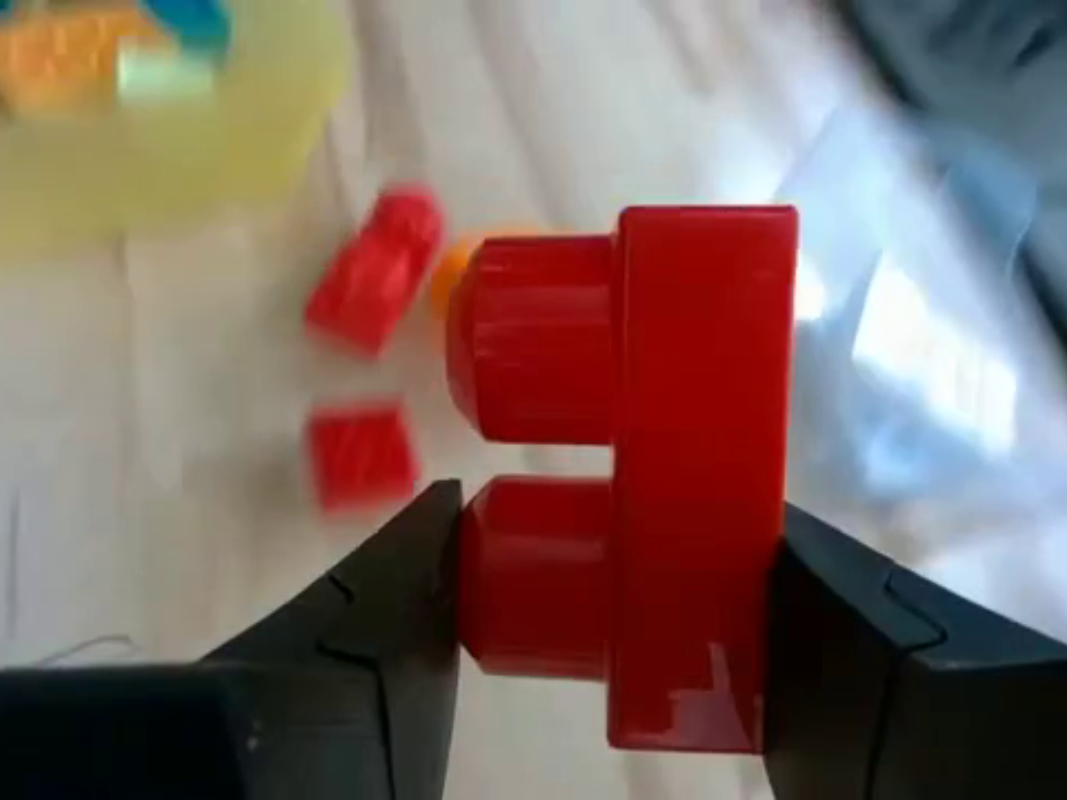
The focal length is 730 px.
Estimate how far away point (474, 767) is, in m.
0.223
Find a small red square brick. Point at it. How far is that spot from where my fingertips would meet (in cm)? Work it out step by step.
Where the fingertips would meet: pixel (606, 520), depth ~ 10.9 cm
Small red square brick: pixel (356, 434), depth ~ 24.0 cm
Forward = object depth - fingertip depth = 24.0 - 10.9 = 13.1 cm
Right of the fingertips ~ -6.9 cm
Down from the fingertips ~ -0.6 cm
Straight-line distance = sqrt(forward**2 + right**2 + down**2) = sqrt(13.1**2 + (-6.9)**2 + (-0.6)**2) = 14.8 cm
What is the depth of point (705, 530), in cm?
8.2
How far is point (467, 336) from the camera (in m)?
0.085
